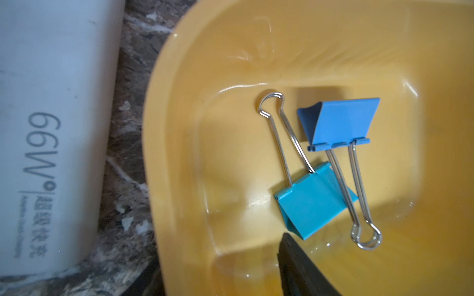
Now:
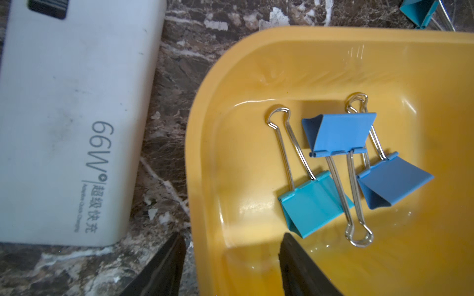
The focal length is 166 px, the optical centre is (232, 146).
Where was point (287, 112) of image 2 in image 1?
[281, 98]
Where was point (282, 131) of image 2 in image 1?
[275, 120]
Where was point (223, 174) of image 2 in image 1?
[210, 172]
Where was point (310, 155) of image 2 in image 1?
[309, 149]
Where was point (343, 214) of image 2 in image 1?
[346, 210]
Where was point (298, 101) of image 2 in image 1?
[293, 89]
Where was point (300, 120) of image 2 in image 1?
[295, 109]
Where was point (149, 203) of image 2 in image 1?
[122, 211]
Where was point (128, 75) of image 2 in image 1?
[77, 50]
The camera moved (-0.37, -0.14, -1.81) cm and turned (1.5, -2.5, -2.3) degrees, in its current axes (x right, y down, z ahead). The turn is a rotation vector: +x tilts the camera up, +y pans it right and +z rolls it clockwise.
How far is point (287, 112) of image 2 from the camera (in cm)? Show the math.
Match in image 1: (281, 98)
Lens distortion: small
Corrected for the turn = (281, 98) rotated by (-1.5, 2.5, 2.3) degrees = (290, 104)
Parallax in y = 104 - 112 = -8 px, too small to triangulate
Depth: about 13.9 cm
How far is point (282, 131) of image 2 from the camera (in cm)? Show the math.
Match in image 1: (275, 120)
Lens distortion: small
Corrected for the turn = (275, 120) rotated by (-1.5, 2.5, 2.3) degrees = (284, 126)
Parallax in y = 126 - 131 = -5 px, too small to triangulate
Depth: about 14.1 cm
